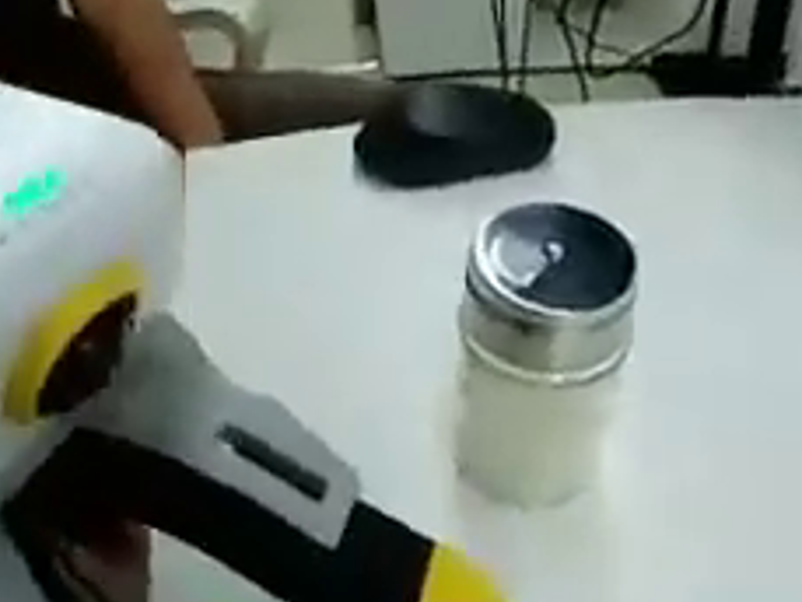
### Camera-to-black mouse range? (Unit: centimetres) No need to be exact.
35 cm

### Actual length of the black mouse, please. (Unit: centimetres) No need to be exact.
10 cm

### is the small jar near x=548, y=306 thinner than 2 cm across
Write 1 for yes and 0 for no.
0

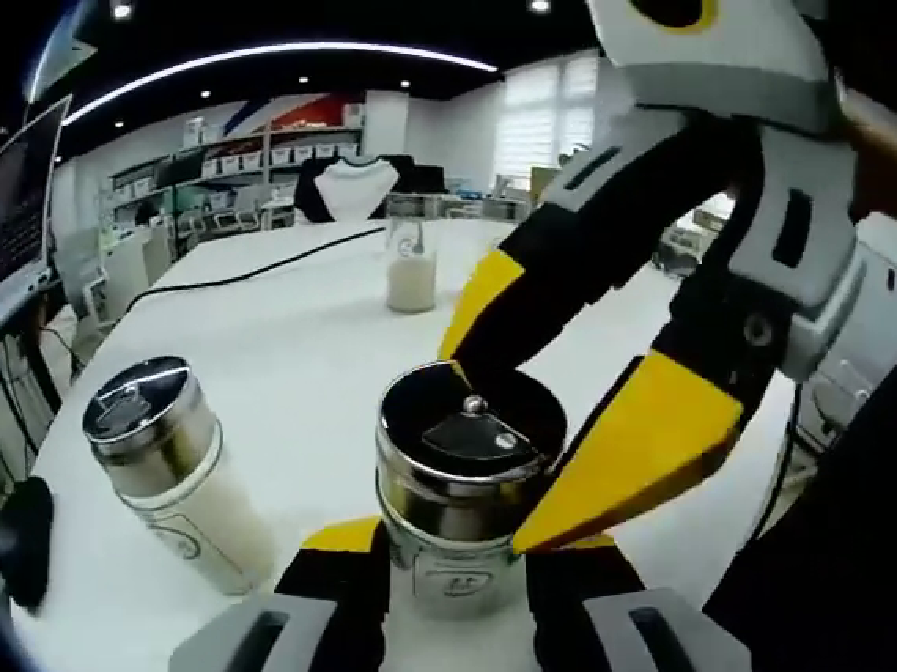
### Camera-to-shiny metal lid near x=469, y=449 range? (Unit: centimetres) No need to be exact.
7 cm

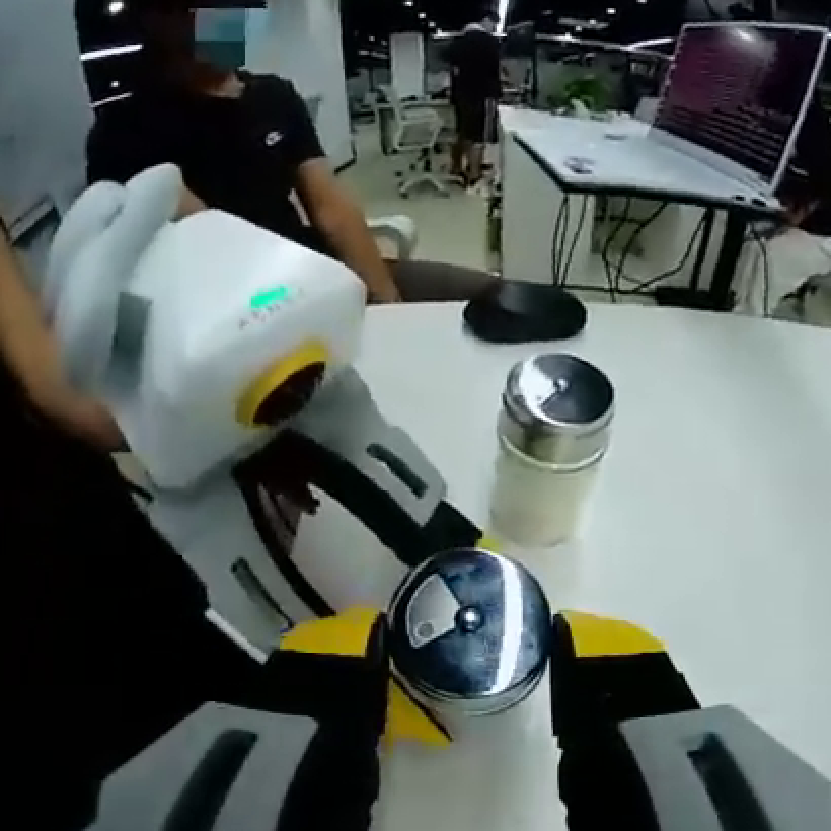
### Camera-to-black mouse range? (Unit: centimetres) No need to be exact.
33 cm

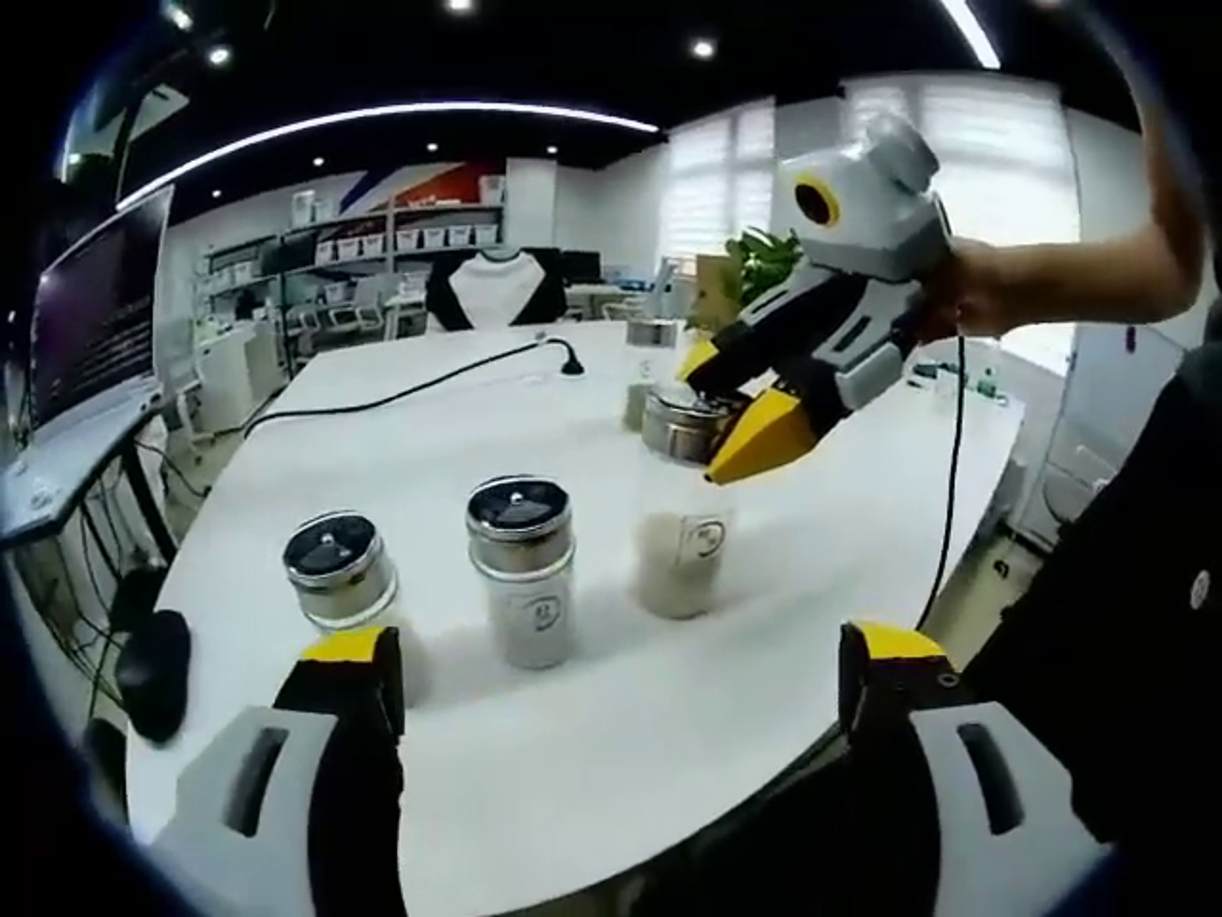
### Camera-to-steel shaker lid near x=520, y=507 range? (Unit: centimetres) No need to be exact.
15 cm

